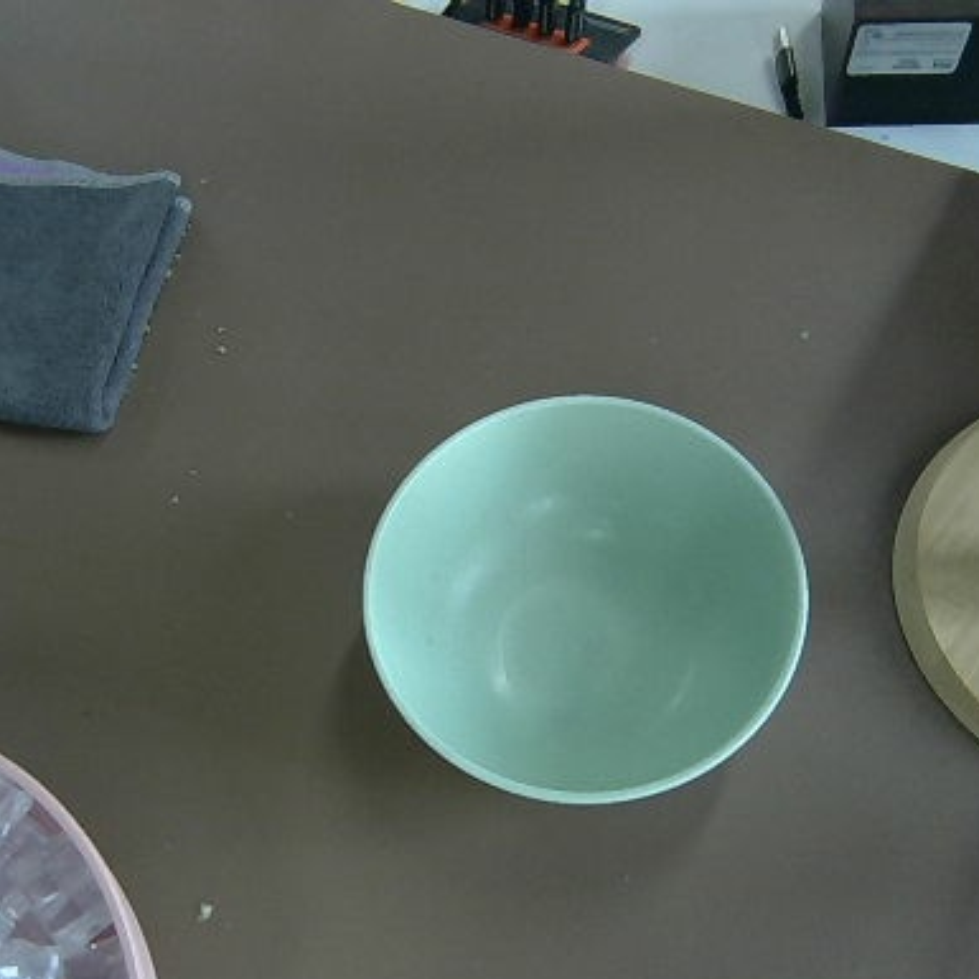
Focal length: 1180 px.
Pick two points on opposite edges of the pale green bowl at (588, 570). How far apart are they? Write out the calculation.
True span ≈ 13.3 cm
Edge pixels: (364, 600), (807, 600)
Span in pixels = 807 - 364 = 443 px
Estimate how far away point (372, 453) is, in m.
0.452
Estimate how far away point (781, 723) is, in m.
0.394
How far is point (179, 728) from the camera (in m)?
0.421
